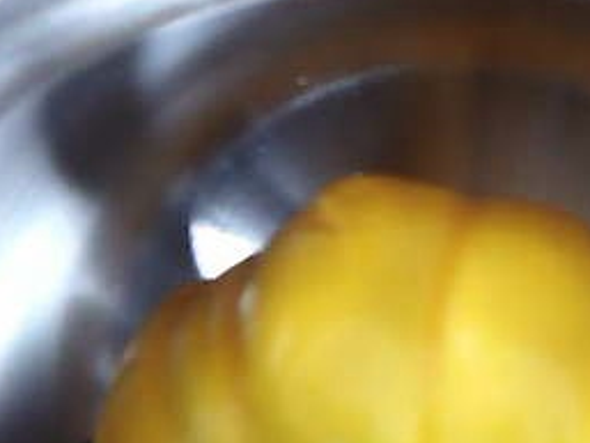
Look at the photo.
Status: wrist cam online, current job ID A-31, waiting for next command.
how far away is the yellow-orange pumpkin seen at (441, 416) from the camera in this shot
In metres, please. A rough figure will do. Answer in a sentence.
Measured from the camera, the yellow-orange pumpkin seen at (441, 416) is 0.08 meters away.

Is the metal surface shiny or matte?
Shiny

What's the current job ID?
A-31

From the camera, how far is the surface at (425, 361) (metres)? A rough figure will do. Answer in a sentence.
In camera coordinates, the surface at (425, 361) has a depth of 0.08 meters.

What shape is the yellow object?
It's rounded and bulging, with lobes separated by grooves.

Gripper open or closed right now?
Can't tell, gripper not in view

